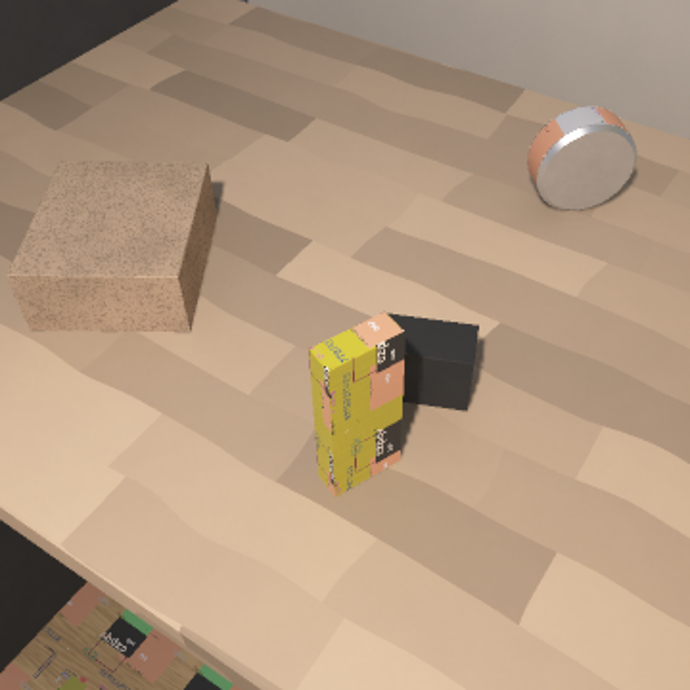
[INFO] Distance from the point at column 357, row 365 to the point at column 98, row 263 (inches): 10
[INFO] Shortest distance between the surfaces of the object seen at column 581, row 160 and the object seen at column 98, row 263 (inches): 10
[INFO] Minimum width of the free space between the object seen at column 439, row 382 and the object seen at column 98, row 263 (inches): 6
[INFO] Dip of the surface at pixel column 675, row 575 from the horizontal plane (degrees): 0
